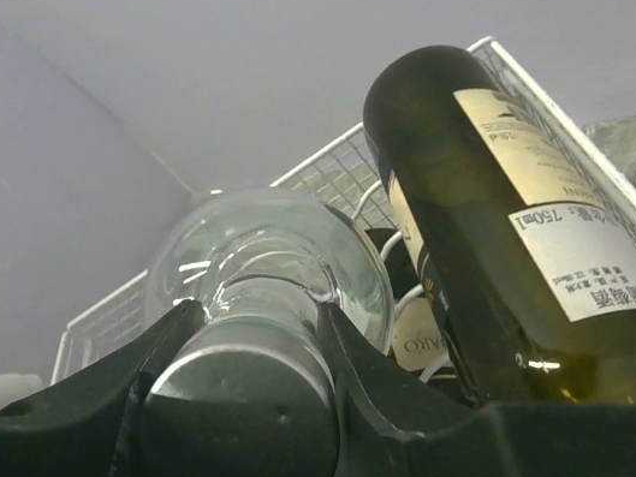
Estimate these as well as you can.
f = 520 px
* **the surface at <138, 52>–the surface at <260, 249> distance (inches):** 17
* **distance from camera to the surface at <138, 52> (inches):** 21
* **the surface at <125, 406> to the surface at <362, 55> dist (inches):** 16
